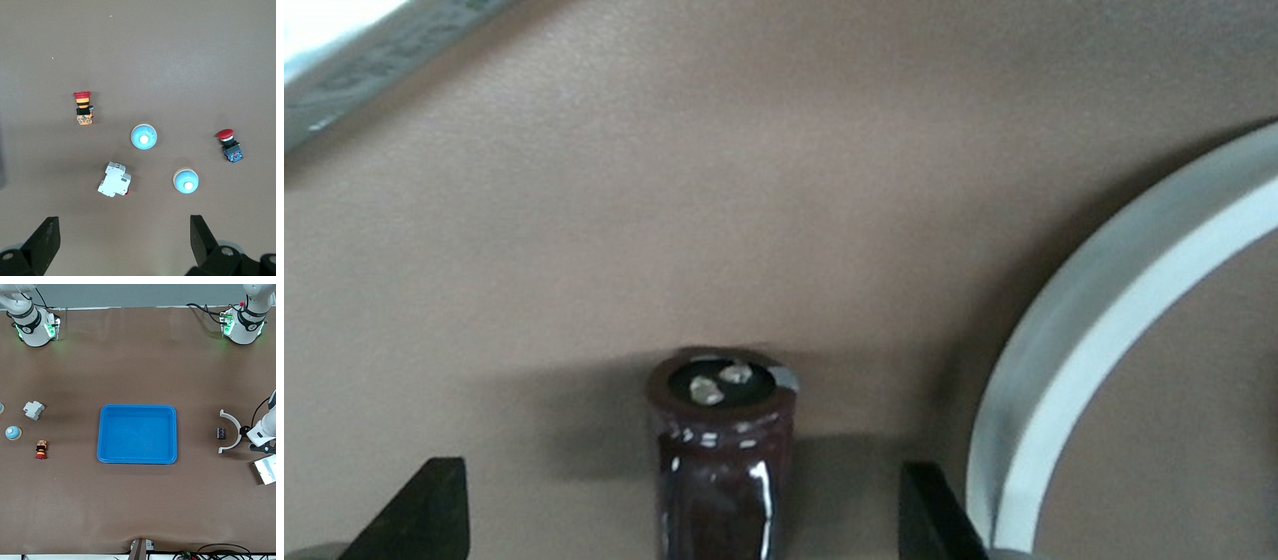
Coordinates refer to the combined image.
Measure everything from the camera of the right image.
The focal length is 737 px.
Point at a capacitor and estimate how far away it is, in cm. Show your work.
Position in the image: (723, 509)
Edge pixels: (657, 509), (782, 509)
Apparent size = 782 − 657 = 125 px
Physical size ≈ 2.4 cm
Depth = focal length × physical size ÷ apparent size = 737 × 2.4 ÷ 125 = 14.2 cm
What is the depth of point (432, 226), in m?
0.157
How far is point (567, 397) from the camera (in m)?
0.164
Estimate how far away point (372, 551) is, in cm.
11.6
